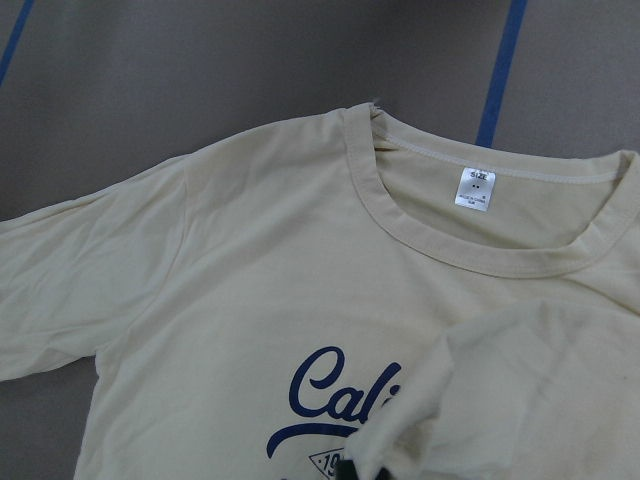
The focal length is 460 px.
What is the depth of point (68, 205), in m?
0.355
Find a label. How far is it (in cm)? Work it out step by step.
Position in the image: (474, 189)
Edge pixels: (470, 207), (480, 170)
Size in the image = sqrt((480 - 470)^2 + (207 - 170)^2) = 38 px
Physical size ≈ 2.5 cm
Depth = focal length * physical size / size in the image = 460 * 2.5 / 38 = 30.3 cm
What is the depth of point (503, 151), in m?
0.299
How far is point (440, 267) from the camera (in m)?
0.293
